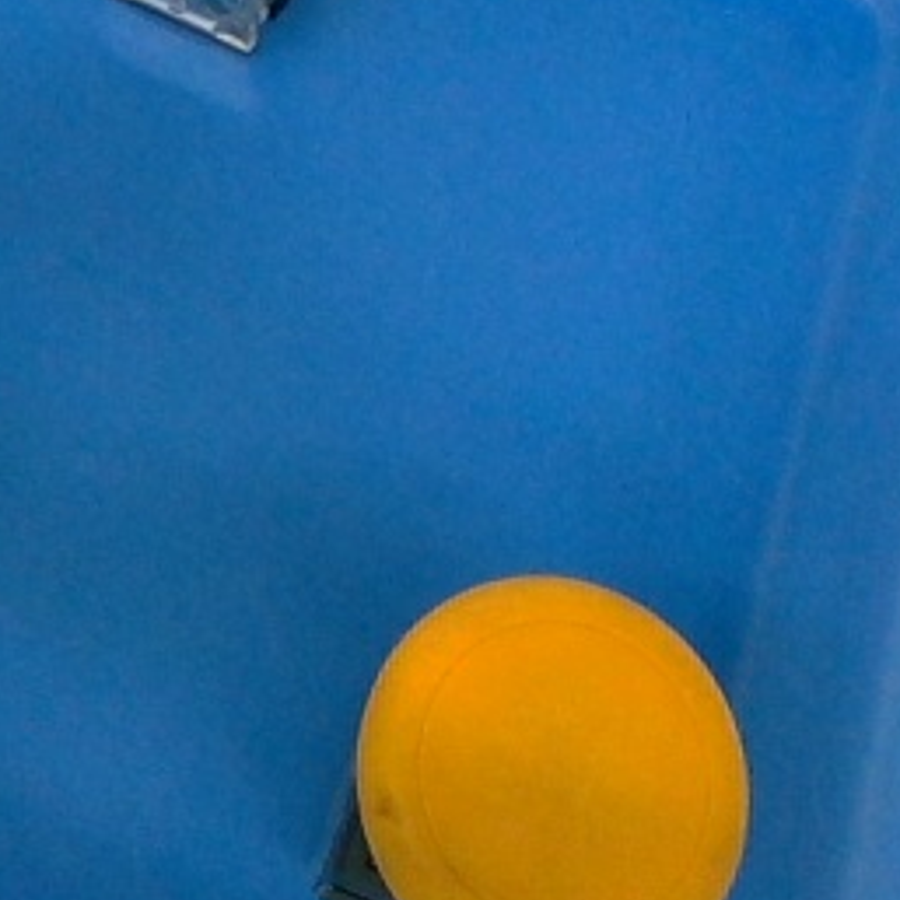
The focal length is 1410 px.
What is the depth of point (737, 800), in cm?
14.4
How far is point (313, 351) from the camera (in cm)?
24.9
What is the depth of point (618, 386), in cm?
24.9
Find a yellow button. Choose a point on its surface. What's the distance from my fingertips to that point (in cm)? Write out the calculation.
Where the fingertips would meet: at (398, 577), depth ≈ 10.1 cm
Yellow button: at (544, 786), depth ≈ 14.0 cm
Ahead = object depth - fingertip depth = 14.0 - 10.1 = 3.9 cm
Right of the fingertips ≈ 1.8 cm
Down from the fingertips ≈ 3.0 cm
Total distance = sqrt(ahead^2 + right^2 + down^2) = sqrt(3.9^2 + 1.8^2 + 3.0^2) = 5.2 cm
